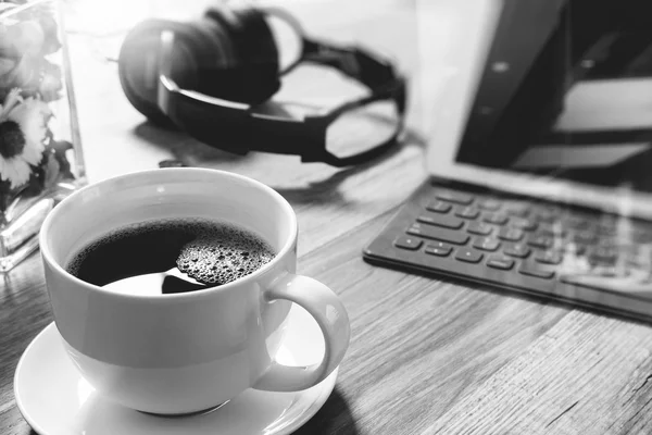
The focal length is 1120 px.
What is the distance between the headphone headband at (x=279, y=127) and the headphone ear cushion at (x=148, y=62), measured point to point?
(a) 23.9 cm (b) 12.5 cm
(b) 12.5 cm
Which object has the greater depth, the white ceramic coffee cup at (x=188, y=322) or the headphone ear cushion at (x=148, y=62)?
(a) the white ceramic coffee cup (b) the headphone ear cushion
(b) the headphone ear cushion
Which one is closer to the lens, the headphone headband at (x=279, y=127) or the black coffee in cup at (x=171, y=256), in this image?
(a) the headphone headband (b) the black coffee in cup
(b) the black coffee in cup
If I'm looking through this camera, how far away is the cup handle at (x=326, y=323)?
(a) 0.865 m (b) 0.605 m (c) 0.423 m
(c) 0.423 m
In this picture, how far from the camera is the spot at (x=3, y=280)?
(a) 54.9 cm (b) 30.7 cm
(a) 54.9 cm
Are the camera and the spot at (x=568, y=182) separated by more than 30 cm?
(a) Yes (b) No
(a) Yes
